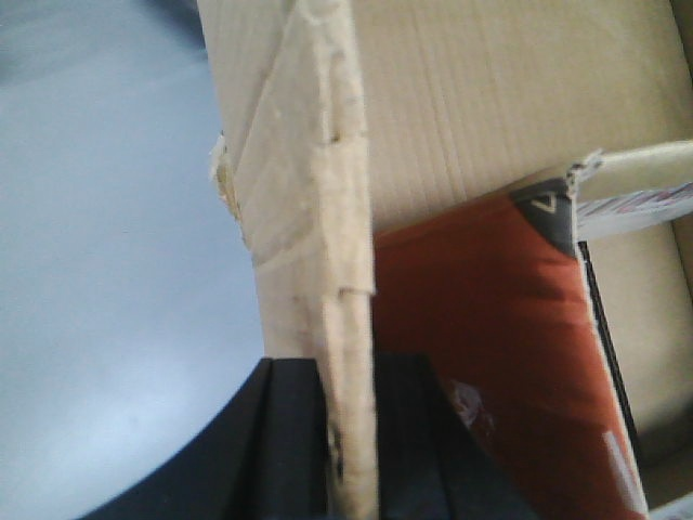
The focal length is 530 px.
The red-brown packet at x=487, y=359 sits 17.2cm from the camera.
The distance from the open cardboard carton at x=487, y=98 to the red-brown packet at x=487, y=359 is 17.6cm.
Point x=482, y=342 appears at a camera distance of 16.9cm.
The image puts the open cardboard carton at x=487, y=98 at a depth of 30.0cm.
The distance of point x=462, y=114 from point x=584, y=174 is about 18.2cm.
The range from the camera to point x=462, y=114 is 29.7cm.
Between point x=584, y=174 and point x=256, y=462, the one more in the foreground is point x=256, y=462.
